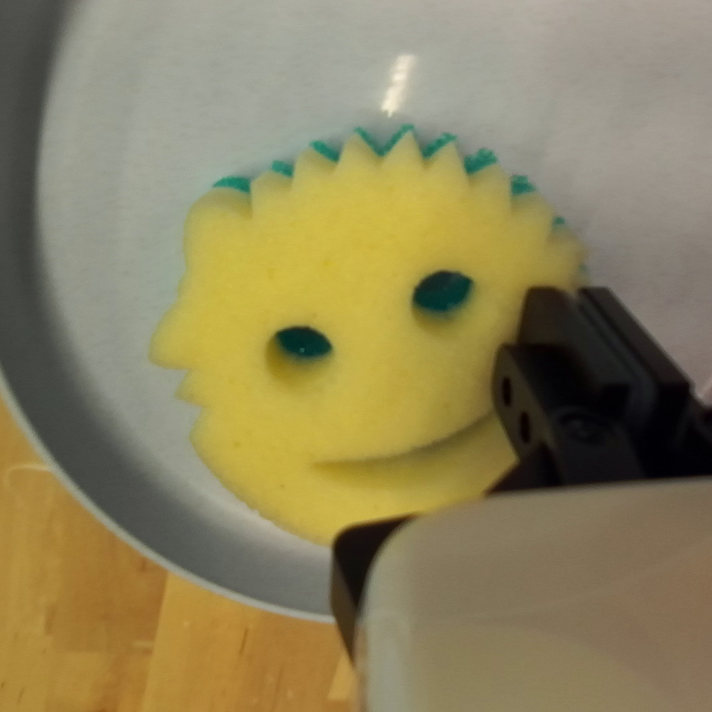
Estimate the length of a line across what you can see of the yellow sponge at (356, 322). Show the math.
Physical size ≈ 9.7 cm
Edges: (281, 527), (422, 145)
Size in pixels = √((422 - 281)² + (527 - 145)²) = 407 px
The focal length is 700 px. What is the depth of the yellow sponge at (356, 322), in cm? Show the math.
Distance from the camera = focal length · physical size / size in pixels = 700 · 9.7 / 407 = 16.7 cm
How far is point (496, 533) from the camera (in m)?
0.07
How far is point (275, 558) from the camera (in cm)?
22.9
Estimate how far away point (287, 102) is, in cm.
17.6
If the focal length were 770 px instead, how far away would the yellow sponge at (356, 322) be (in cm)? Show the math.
Distance from the camera = focal length · physical size / size in pixels = 770 · 9.7 / 407 = 18.4 cm
